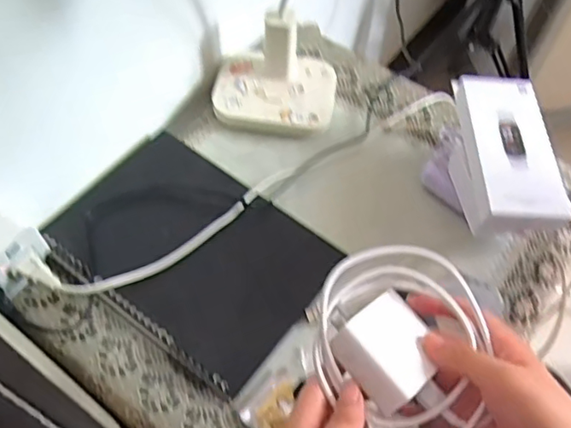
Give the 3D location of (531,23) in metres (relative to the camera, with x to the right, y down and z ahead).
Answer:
(0.439, -0.341, 1.015)

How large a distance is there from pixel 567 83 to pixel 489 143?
107.5 centimetres

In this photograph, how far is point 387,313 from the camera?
355 millimetres

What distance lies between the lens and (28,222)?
531 mm

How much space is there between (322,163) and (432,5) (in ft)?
2.44

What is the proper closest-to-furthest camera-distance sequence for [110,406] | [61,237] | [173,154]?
[110,406] → [61,237] → [173,154]

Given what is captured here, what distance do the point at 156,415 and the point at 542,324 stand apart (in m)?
0.37

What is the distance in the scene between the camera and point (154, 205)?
22.58 inches

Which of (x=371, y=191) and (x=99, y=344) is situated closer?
(x=99, y=344)

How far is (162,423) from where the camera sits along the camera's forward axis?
0.49 meters

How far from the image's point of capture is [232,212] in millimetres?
580

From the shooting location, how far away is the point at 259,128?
642 mm

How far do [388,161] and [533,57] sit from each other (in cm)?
61.3

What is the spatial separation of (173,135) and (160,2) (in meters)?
0.14

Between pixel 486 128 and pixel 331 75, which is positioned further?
pixel 331 75

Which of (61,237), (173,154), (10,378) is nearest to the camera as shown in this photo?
(10,378)

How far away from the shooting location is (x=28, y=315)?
53.8cm

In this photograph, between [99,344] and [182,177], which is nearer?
[99,344]

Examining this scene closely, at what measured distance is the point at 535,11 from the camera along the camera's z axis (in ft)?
3.27

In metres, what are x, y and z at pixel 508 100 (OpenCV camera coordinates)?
(0.225, -0.115, 0.575)

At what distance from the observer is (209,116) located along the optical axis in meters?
0.67

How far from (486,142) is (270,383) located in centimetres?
30.0

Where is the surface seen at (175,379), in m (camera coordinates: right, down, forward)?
(-0.098, 0.148, 0.511)
